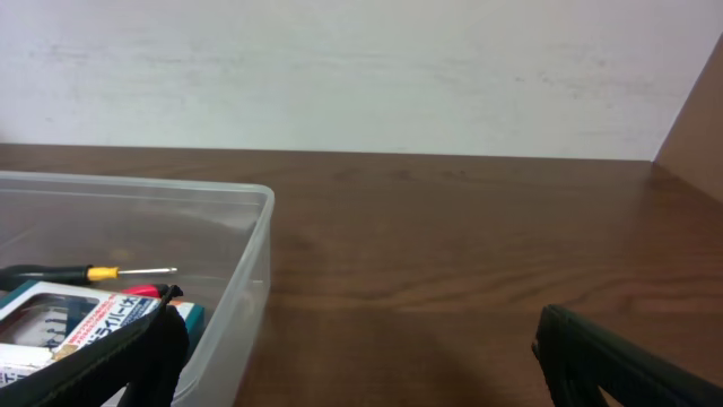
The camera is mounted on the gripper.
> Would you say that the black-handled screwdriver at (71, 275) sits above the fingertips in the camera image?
yes
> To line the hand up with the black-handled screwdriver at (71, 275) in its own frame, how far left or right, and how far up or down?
25.0 cm left and 11.7 cm down
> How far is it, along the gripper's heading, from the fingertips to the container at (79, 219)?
20.4 cm
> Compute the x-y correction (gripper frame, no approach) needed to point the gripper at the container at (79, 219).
24.1 cm left and 7.3 cm down
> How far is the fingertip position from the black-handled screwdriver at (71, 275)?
33.3 cm
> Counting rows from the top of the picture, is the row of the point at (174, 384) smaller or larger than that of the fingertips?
larger
